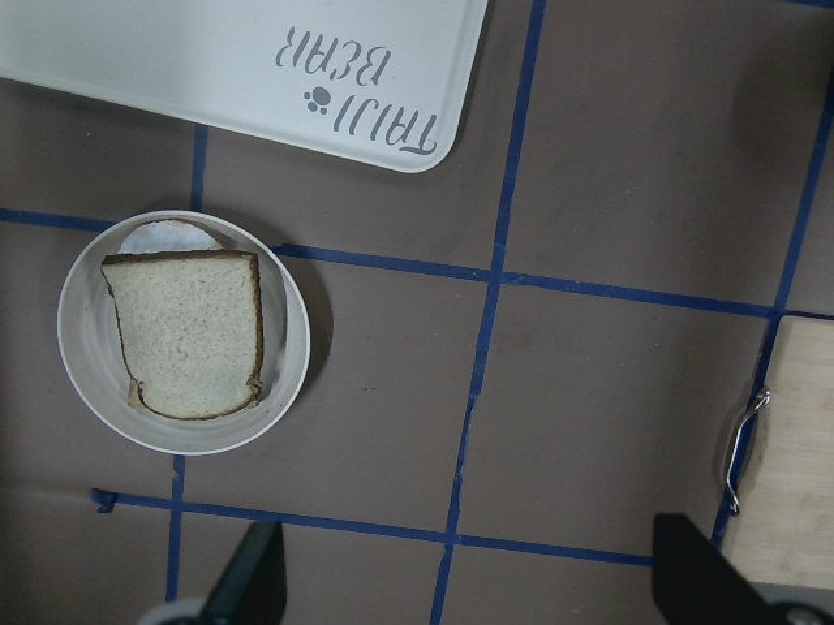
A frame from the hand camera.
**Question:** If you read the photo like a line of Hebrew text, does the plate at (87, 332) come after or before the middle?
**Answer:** after

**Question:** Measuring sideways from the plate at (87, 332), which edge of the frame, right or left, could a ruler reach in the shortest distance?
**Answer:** left

